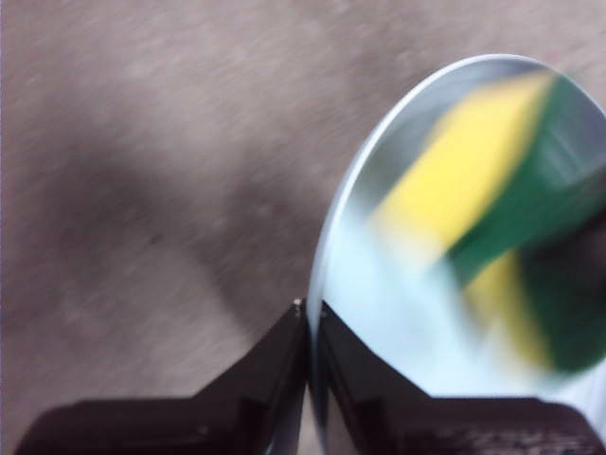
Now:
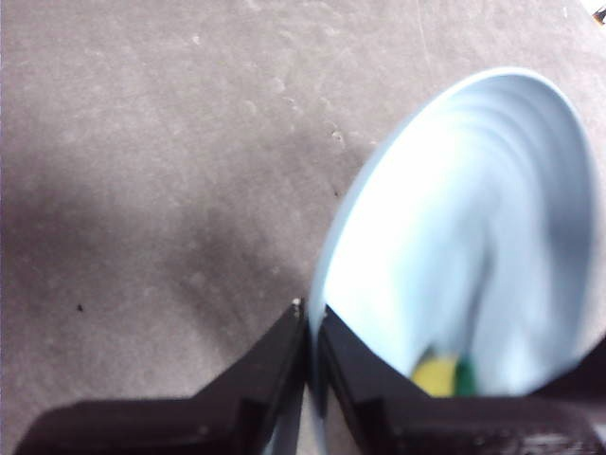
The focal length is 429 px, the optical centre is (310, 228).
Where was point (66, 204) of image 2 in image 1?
[134, 137]
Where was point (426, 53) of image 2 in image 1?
out of view
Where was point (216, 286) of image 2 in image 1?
[281, 218]
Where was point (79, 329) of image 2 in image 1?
[154, 258]
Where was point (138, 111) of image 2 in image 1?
[196, 40]
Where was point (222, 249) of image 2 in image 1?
[286, 182]
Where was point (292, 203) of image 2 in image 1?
[355, 133]
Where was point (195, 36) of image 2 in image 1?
out of view
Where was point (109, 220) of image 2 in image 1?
[174, 153]
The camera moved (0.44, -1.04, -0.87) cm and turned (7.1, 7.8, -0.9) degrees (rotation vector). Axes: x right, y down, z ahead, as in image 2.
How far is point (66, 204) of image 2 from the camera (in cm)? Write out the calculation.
In image 1: (134, 137)
Lens distortion: small
With the camera's turn undone = (134, 137) rotated by (-7.1, -7.8, 0.9) degrees = (67, 184)
Disparity in y = 184 - 204 = -20 px
Pixels from centre = 184 - 228 = -44 px
Depth = (focal length * move down - pixels from centre * move ahead) / disparity = (429 * (-1.04) - (-44) * (-0.87)) / (-20) = (-446.16 - 38.28) / (-20) = -484.44 / (-20) = 24.2 cm
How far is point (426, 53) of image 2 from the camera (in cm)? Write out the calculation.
In image 1: out of view, so can't triangulate
Estimated depth ≈ 47.3 cm
